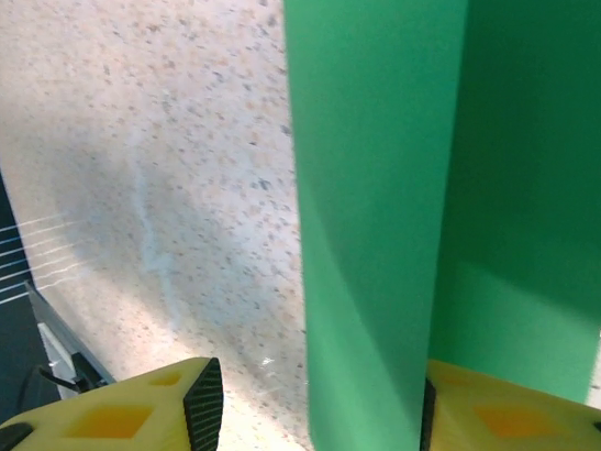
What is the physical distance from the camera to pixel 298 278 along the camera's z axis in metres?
0.169

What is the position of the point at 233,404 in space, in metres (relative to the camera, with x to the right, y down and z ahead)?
(-0.039, 0.103, 0.249)

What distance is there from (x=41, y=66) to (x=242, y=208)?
9.59 inches

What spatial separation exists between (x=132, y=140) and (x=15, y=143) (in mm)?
297

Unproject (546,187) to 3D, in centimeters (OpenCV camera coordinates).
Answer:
(5.2, -0.8, 9.0)

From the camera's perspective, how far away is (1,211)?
62.0 centimetres

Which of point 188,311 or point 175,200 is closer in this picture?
point 175,200

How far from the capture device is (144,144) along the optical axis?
0.231m

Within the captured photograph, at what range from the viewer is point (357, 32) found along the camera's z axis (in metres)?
0.096

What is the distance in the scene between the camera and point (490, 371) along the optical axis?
112 mm

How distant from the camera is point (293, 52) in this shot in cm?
12.6

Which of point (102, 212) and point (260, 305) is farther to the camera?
point (102, 212)

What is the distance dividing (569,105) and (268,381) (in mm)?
176

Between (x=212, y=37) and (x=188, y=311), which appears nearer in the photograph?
(x=212, y=37)

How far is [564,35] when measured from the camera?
0.079 metres

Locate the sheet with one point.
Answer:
[373,169]

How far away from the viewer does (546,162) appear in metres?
0.088

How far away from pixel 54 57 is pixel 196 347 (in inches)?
8.58
